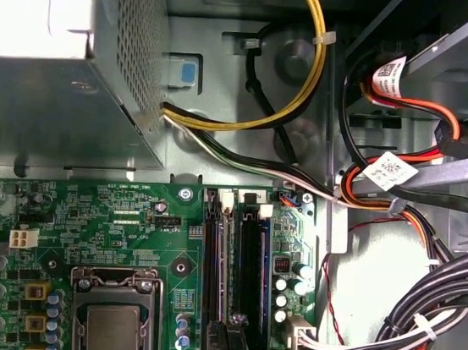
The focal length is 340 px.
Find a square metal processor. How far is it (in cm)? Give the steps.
Pixel: (112, 341)
Endpoints: (86, 334), (139, 334)
Apparent span = 139 - 86 = 53 px
True span ~ 3.0 cm
Distance from the camera = focal length * true span / apparent span = 340 * 3.0 / 53 = 19.2 cm
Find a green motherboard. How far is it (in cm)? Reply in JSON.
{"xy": [68, 281], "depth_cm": 19.5}
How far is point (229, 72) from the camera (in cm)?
21.3
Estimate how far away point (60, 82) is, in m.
0.069
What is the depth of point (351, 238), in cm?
21.8
